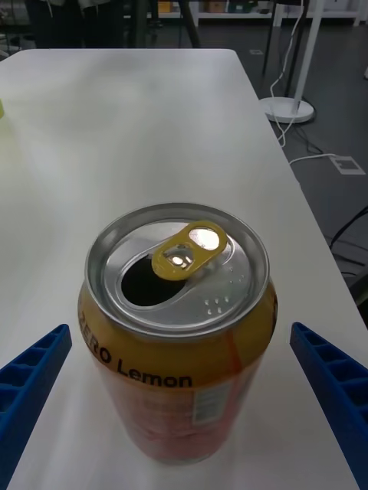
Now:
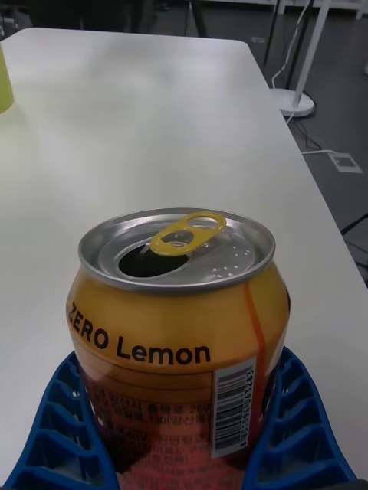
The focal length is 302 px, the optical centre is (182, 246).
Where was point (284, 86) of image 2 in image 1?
[282, 94]
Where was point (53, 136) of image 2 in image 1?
[41, 145]
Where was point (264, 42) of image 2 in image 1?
[262, 53]
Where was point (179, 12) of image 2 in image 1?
[177, 30]
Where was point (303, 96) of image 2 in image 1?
[302, 103]
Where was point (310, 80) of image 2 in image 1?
[308, 87]
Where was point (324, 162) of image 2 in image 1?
[326, 166]
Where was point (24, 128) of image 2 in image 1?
[14, 139]
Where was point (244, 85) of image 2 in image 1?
[231, 89]
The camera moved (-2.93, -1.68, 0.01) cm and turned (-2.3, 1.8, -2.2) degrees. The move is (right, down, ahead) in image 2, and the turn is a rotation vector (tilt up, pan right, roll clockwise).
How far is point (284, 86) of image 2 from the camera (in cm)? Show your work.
Same point in image 1: (282, 94)
Lens distortion: small
Without the rotation = (282, 94) rotated by (2.3, -1.8, 2.2) degrees = (280, 84)
Parallax in x = 280 - 284 = -4 px, too small to triangulate
Estimated depth ≈ 273.9 cm
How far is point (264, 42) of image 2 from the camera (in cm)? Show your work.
Same point in image 1: (262, 53)
Lens distortion: small
Without the rotation = (262, 53) rotated by (2.3, -1.8, 2.2) degrees = (262, 40)
Parallax in x = 262 - 264 = -2 px, too small to triangulate
Estimated depth ≈ 365.2 cm
